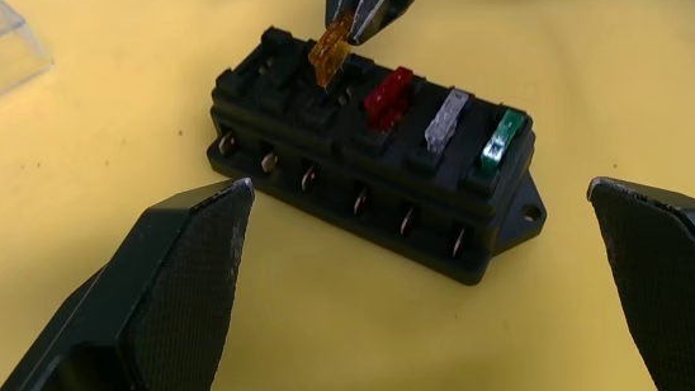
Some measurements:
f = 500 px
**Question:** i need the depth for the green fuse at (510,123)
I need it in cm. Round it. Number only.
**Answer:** 13

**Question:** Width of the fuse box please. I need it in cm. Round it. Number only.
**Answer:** 5

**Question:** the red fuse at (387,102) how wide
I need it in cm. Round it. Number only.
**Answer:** 1

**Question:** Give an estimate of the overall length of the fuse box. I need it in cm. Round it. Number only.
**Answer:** 11

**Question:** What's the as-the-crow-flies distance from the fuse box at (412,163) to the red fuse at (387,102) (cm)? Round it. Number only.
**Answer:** 2

